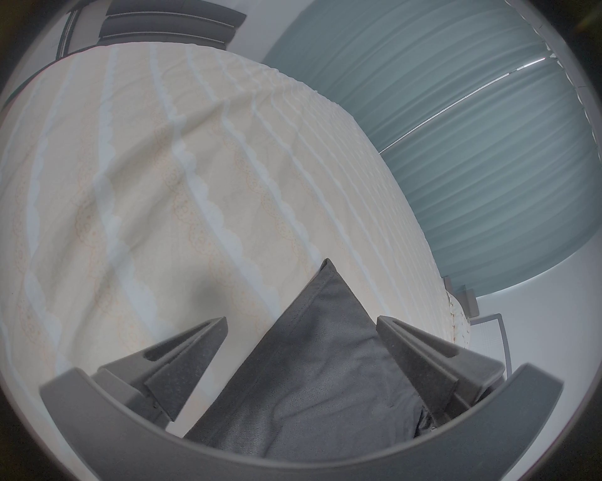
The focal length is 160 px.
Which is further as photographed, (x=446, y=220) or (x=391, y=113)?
(x=446, y=220)

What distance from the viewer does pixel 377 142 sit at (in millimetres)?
1124

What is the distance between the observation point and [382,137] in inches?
42.76

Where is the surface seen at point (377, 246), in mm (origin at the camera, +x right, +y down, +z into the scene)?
(156, 12, 309)

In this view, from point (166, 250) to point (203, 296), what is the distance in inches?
1.61

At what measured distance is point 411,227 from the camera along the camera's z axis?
0.674 meters

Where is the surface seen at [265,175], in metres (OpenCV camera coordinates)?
(-0.040, -0.074, 0.176)

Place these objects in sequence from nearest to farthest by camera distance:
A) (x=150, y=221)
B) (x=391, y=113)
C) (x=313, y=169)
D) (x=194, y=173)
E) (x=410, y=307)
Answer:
(x=150, y=221)
(x=194, y=173)
(x=313, y=169)
(x=410, y=307)
(x=391, y=113)

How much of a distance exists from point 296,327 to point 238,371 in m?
0.059

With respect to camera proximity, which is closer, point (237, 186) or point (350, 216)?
point (237, 186)

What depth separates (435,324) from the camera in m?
0.489

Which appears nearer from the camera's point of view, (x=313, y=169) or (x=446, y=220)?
(x=313, y=169)

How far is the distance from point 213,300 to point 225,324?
0.021m

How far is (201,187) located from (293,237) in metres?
0.101

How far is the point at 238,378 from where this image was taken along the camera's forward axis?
8.8 cm

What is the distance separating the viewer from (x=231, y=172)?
147 mm

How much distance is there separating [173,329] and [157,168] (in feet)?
0.400

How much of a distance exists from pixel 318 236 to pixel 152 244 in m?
0.165

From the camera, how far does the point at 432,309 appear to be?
496 mm

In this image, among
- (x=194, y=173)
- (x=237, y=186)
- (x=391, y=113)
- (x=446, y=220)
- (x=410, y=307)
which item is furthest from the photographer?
(x=446, y=220)

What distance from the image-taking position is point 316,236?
196 millimetres

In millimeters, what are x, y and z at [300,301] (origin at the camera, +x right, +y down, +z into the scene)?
(0, 57, 146)

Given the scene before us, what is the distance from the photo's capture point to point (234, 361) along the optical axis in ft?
0.306
